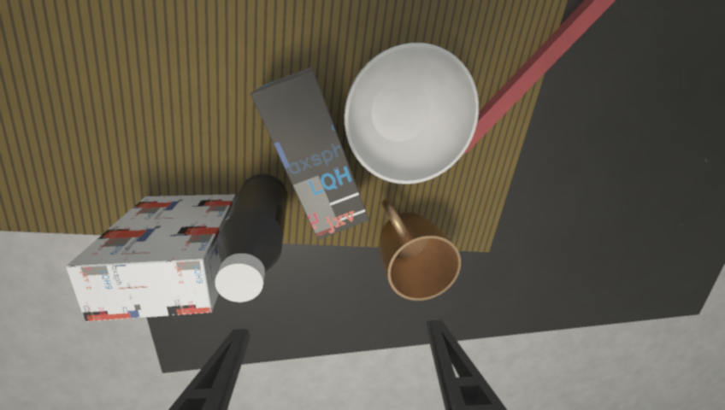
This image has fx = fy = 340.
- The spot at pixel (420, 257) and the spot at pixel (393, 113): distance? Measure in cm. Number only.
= 17.8
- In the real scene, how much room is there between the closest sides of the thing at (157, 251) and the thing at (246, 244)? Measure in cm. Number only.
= 0.5
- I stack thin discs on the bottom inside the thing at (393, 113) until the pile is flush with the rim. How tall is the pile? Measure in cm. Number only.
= 4.5
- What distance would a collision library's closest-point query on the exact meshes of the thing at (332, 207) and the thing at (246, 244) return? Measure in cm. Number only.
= 2.1
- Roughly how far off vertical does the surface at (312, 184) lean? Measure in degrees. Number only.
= 90
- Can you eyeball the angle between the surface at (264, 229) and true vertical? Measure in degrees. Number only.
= 20
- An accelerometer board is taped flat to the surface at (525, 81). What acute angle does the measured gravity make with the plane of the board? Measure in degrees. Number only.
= 89
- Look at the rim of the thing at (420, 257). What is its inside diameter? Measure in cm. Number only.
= 7.3
